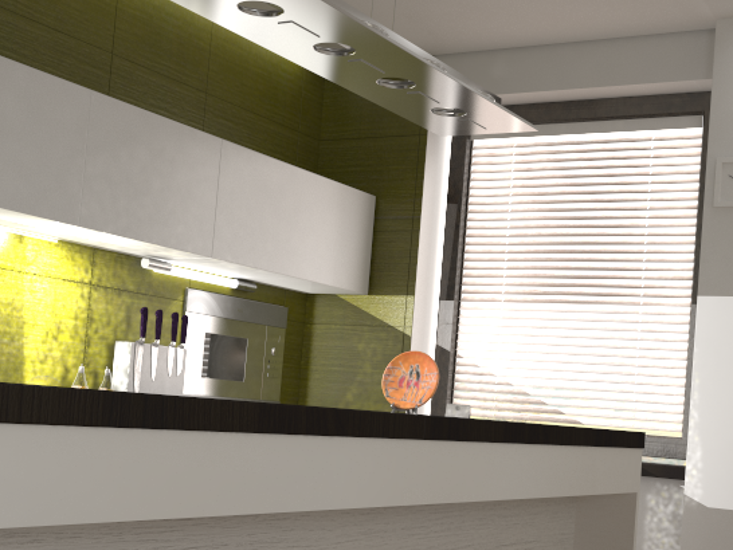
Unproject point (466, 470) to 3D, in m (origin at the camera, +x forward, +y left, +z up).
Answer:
(2.75, -0.23, -0.46)

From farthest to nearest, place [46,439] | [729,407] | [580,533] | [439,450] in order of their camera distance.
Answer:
[729,407] → [580,533] → [439,450] → [46,439]

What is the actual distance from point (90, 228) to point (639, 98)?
2292 millimetres

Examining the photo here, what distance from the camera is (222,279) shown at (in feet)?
15.7

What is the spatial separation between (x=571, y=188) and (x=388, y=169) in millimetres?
9784

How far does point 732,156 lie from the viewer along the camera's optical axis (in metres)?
4.31

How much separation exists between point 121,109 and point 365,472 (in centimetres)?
194

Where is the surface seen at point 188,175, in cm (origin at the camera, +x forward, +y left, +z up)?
(417, 61, 34)

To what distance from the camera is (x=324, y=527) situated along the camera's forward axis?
2.62 m

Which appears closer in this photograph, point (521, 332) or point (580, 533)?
point (580, 533)

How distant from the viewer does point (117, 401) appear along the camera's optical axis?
1.78m

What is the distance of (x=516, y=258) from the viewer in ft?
16.6

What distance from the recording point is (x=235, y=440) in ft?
6.65

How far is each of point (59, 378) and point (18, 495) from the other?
8.38 ft

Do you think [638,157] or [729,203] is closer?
[729,203]

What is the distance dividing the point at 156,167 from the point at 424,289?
1.51m

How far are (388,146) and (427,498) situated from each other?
2836 mm

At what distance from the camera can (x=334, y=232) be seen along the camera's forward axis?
4.94 metres

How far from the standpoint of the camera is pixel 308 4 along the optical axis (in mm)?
2582

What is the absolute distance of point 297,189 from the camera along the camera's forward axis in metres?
4.72

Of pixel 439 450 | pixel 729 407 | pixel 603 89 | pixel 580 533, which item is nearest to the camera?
pixel 439 450

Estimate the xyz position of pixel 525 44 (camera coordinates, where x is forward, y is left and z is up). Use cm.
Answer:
(491, -65, 93)

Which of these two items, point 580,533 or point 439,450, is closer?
point 439,450
